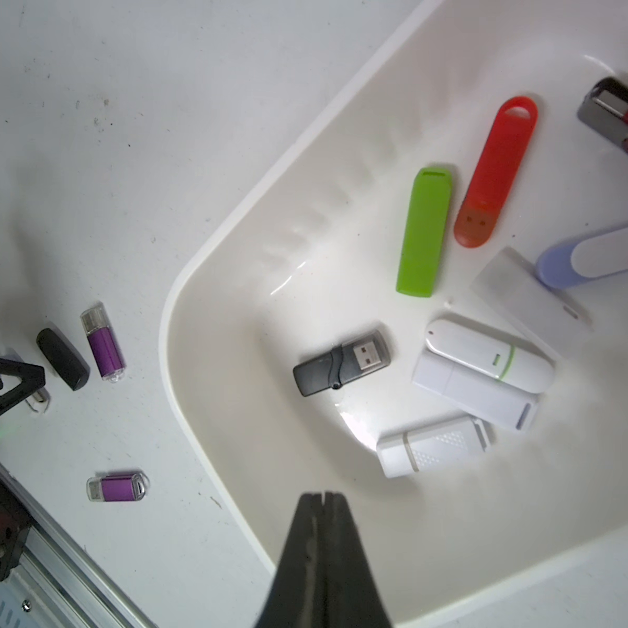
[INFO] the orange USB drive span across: 0.7 in
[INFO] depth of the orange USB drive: 6.2 in
